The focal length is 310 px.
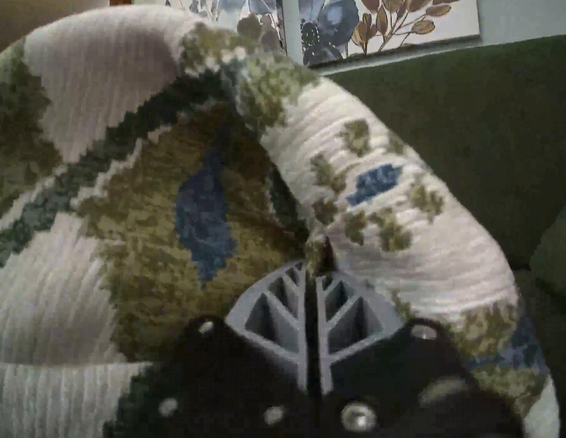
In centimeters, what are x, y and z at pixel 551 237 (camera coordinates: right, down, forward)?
(35.4, 3.2, 34.5)

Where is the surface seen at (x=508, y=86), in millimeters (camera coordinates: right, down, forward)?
(415, -241, 474)

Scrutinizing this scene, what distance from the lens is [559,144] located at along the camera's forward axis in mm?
421

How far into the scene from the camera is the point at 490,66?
49.7 cm

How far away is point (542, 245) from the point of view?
36.6 centimetres

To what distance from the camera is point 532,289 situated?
37.0 cm

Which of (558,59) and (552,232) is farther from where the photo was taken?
(558,59)

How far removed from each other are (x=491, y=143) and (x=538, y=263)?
9.24 inches

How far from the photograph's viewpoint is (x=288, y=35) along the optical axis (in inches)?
43.50

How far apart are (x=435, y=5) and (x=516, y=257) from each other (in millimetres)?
774

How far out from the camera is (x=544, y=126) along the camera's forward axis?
43.4 centimetres

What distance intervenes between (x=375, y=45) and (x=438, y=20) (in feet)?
0.692

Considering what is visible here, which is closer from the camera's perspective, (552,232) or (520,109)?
(552,232)

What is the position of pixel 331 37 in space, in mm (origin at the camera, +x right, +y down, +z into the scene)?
(165, -640, 989)

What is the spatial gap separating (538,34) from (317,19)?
0.722 metres

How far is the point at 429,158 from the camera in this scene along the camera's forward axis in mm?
544

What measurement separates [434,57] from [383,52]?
15.38 inches

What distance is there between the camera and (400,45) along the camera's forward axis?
866 millimetres

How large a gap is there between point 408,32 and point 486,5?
245 mm

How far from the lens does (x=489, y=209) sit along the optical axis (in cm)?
49.3
